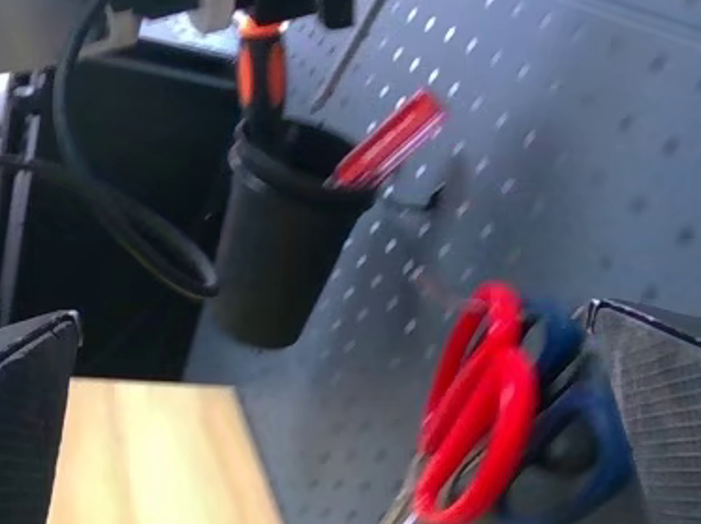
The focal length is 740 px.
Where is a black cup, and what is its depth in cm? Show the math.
Position in the image: (286, 230)
Edges: (224, 227), (343, 242)
Apparent size = √((343 − 224)² + (242 − 227)²) = 120 px
Physical size ≈ 6.1 cm
Depth = focal length × physical size / apparent size = 740 × 6.1 / 120 = 37.6 cm
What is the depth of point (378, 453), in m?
0.41
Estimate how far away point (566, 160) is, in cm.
29.7
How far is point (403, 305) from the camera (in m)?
0.40
